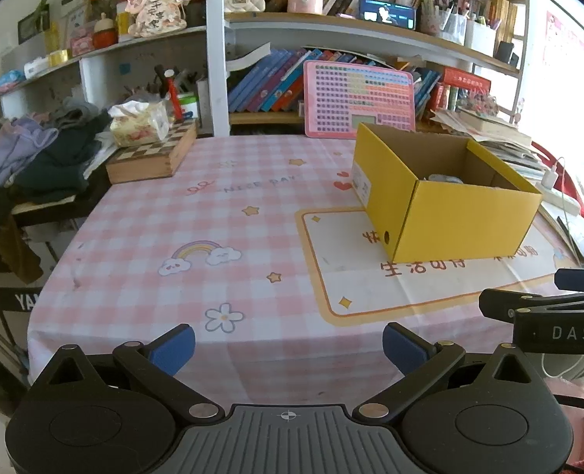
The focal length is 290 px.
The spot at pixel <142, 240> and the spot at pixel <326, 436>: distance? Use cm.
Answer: 38.8 centimeters
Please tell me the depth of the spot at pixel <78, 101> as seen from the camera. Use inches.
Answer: 20.4 inches
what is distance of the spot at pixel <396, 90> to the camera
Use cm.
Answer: 69.4 centimeters
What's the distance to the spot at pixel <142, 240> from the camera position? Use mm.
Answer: 369 millimeters
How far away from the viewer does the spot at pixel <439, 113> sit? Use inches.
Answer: 29.1 inches
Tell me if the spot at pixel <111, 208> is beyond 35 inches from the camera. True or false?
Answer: false
